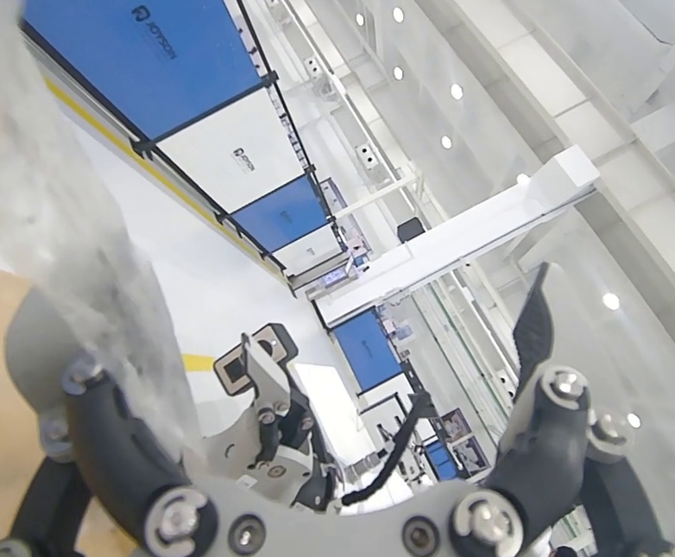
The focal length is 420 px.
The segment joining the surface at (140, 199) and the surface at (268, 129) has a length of 1.21 m.
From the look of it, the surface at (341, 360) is 6.97 m from the camera.
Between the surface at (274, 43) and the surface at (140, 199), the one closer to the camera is the surface at (140, 199).
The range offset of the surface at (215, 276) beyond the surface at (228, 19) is 1.05 m.
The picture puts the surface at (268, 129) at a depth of 3.28 m.
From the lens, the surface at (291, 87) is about 6.99 m away.
